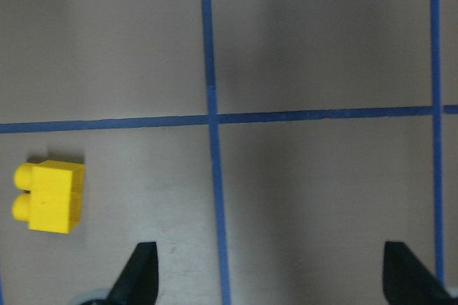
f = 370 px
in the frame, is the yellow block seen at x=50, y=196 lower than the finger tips No
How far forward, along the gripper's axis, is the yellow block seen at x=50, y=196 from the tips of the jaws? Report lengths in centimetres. 18.6 centimetres
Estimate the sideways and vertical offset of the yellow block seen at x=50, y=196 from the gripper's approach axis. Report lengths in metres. Left 0.198 metres / down 0.041 metres
